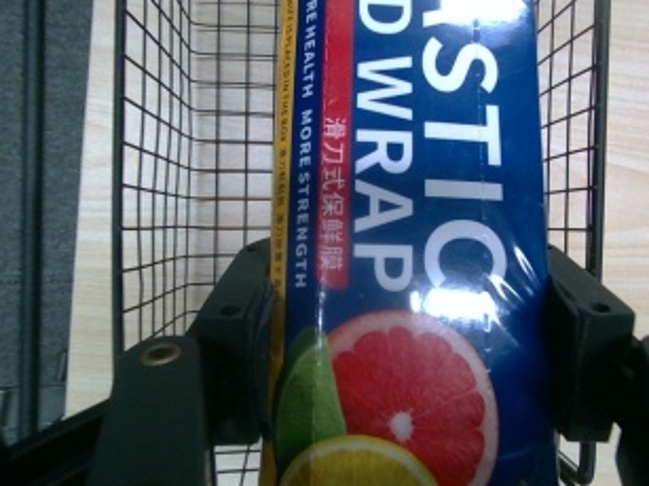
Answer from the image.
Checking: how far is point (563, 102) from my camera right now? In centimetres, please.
21.5 cm
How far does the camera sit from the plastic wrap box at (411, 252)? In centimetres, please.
7.7 cm
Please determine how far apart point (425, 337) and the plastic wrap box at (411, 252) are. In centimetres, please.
1.4 cm
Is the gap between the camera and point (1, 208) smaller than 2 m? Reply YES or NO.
YES
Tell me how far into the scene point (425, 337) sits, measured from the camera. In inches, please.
3.0 in
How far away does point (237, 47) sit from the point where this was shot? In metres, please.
0.209 m
